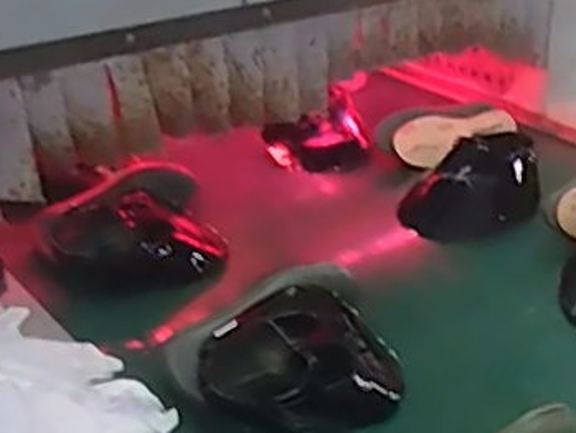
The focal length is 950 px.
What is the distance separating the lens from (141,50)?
110.9cm

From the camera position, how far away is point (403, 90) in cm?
167.9

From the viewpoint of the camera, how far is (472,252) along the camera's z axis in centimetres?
114.8

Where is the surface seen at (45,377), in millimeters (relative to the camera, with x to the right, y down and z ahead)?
(-198, 132, 780)

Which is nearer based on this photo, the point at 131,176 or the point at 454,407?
the point at 454,407

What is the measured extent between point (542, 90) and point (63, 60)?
77.0 cm

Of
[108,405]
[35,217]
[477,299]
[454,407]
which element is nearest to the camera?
[108,405]

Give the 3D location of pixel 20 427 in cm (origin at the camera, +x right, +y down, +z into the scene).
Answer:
(-20.7, 16.3, 73.8)

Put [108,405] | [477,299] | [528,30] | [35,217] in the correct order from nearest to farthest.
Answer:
1. [108,405]
2. [477,299]
3. [35,217]
4. [528,30]

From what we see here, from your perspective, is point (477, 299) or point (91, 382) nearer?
point (91, 382)

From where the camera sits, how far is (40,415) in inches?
29.46

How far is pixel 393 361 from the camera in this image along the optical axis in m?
0.922

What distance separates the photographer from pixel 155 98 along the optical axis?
3.852 feet

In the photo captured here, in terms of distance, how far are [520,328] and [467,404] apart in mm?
137

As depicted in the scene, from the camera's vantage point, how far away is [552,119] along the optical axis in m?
1.482

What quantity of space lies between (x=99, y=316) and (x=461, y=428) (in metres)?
0.499

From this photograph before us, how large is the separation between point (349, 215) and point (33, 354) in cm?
73.7

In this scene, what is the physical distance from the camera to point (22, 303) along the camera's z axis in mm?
991

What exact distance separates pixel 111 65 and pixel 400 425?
529 millimetres

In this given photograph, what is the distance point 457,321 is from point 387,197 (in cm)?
44.2

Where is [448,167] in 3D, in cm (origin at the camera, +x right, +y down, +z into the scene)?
(21.1, -6.4, 125.1)

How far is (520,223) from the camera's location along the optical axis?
3.873 feet
